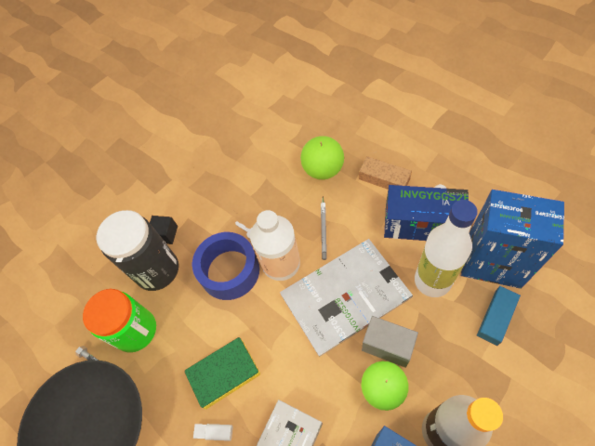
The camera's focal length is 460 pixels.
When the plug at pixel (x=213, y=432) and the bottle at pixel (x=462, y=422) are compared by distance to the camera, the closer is the bottle.
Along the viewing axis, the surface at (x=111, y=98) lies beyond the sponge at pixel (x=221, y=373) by 32.7 cm.
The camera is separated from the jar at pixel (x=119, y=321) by 65.9 cm.
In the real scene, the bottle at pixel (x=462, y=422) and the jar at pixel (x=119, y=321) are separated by 46.5 cm, point to point.
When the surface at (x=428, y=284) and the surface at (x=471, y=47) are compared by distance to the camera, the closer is the surface at (x=428, y=284).
